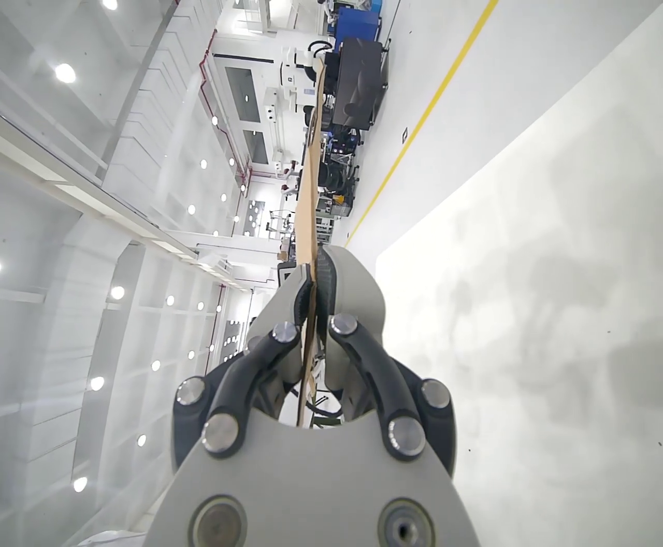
Out of point <237, 42> and point <259, 114>, which one is the farther away?
(a) point <259, 114>
(b) point <237, 42>
a
Out of point <371, 24> and point <459, 328>, which one is the farther away?
(a) point <371, 24>
(b) point <459, 328>
a
Out of point <199, 509> and point <90, 63>, which one is the farther away?
(a) point <199, 509>
(b) point <90, 63>
b
how about point <249, 278>, is it farther than 19 m from the camera
(a) No
(b) Yes
a
